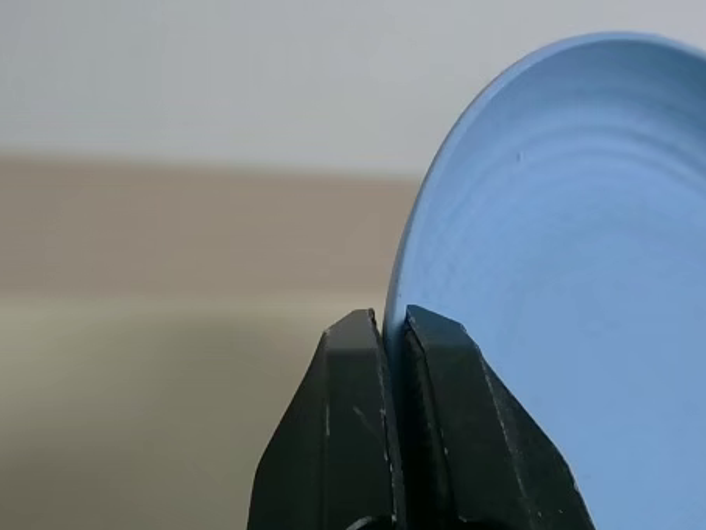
1. What's the camera's distance to the surface at 358,429? Give it in mm. No need to be exact.
68 millimeters
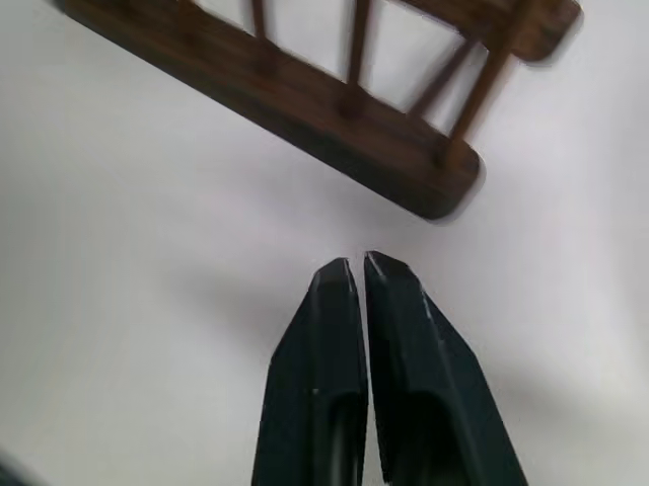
2. What's the camera's distance to the surface at 357,50? Give it in mm. No need to be exact.
118 millimeters
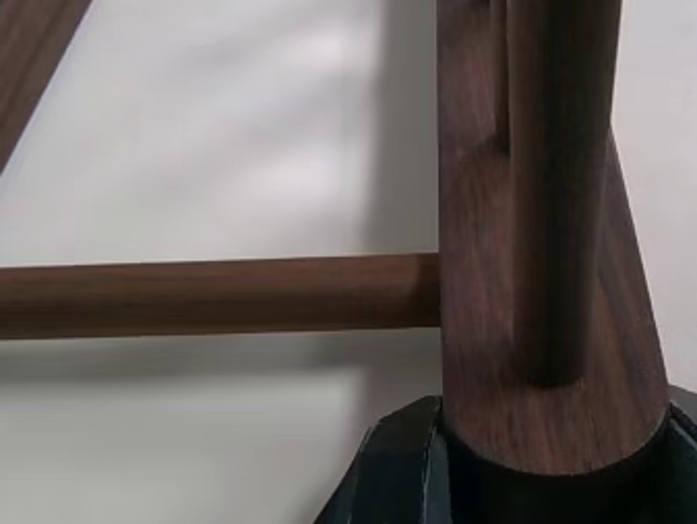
3. What's the camera's distance to the surface at 11,187? Give it in mm. No need to be exact.
155 millimeters
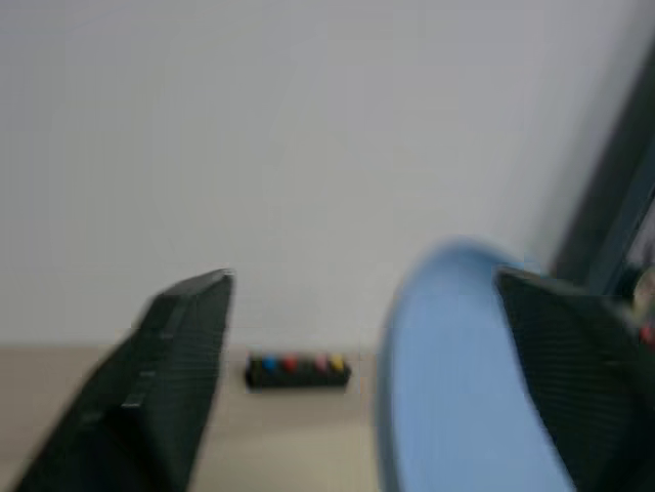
4. What's the camera's distance to the surface at 562,173? Give it in mm. No need to be exact.
871 millimeters
